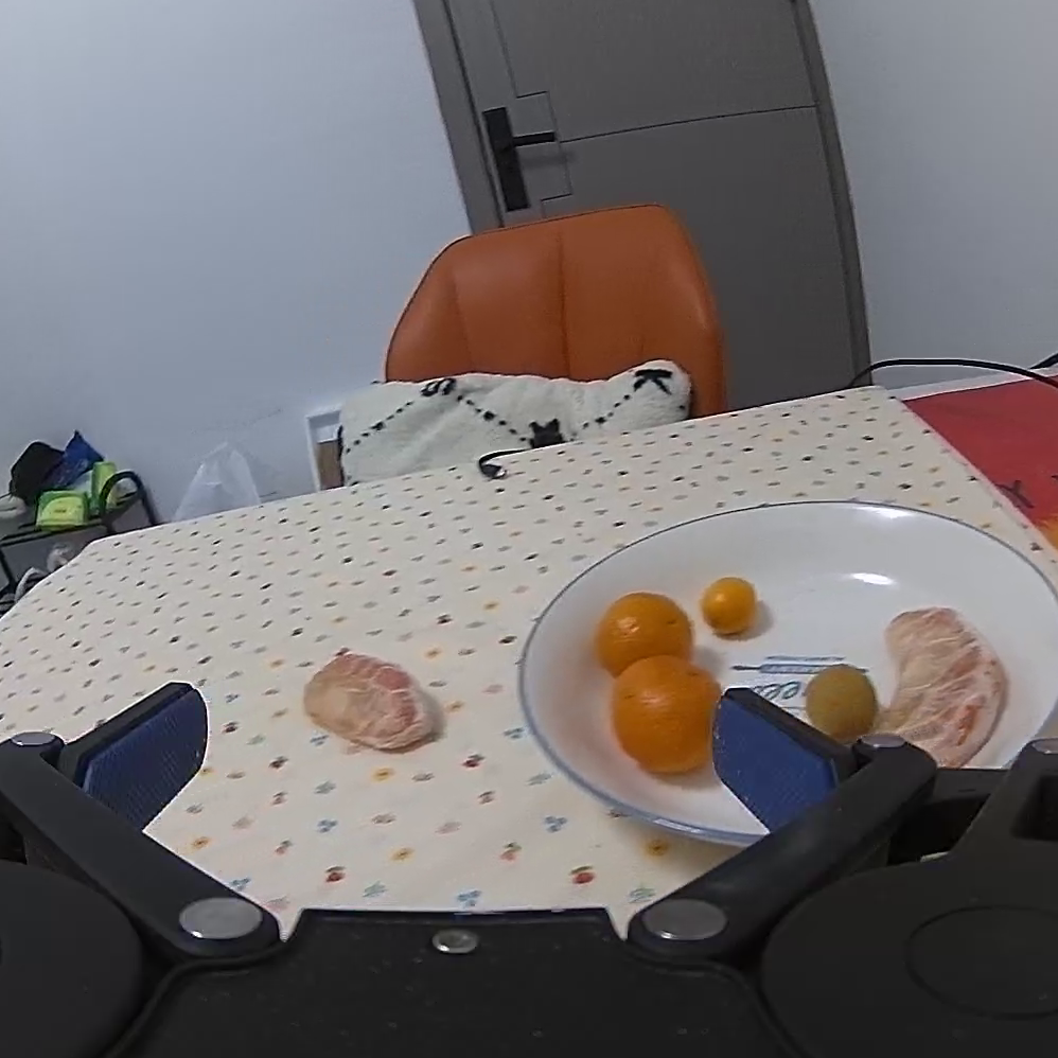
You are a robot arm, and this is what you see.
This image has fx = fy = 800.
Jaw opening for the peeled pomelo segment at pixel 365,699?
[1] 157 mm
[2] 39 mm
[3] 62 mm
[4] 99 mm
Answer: [2]
